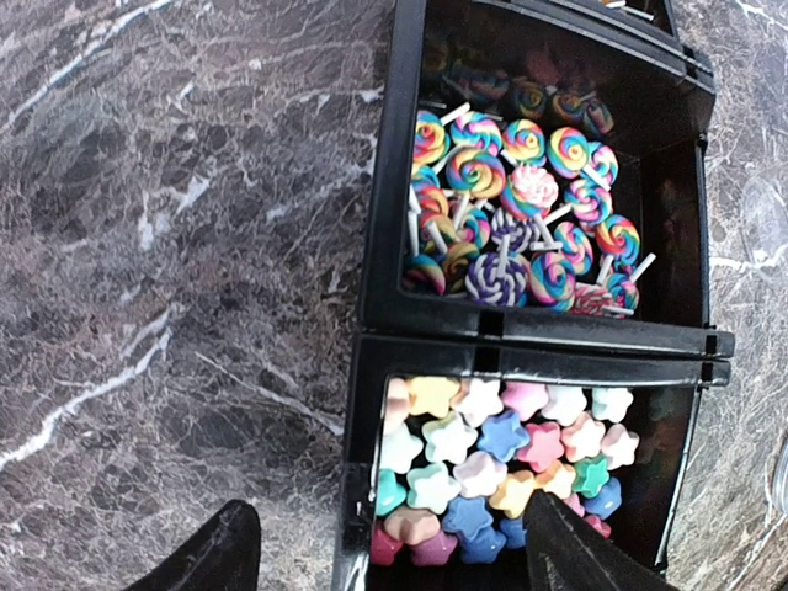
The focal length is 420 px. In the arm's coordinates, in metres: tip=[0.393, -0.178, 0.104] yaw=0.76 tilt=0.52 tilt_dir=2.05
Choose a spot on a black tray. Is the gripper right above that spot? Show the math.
Black tray: pixel (658, 142)
Where the gripper would land: (386, 503)
Error right in the picture ≈ 0.154 m
Error up in the picture ≈ 0.139 m
Picture right, in the arm's axes = (cos(yaw), sin(yaw)) = (cos(0.76), sin(0.76)) = (0.725, 0.689)
Picture up, in the arm's axes = (-sin(yaw), cos(yaw)) = (-0.689, 0.725)
Move = error right · picture right + error up · picture up = 0.154 · (0.725, 0.689) + 0.139 · (-0.689, 0.725) = (0.016, 0.207) m
Goal = tip + move = (0.393, -0.178) + (0.016, 0.207) = (0.409, 0.029) m
Distance to move = √(0.016² + 0.207²) = 0.208 m
Lined up (within 0.02 m)? 0.208 ≥ 0.02, so no
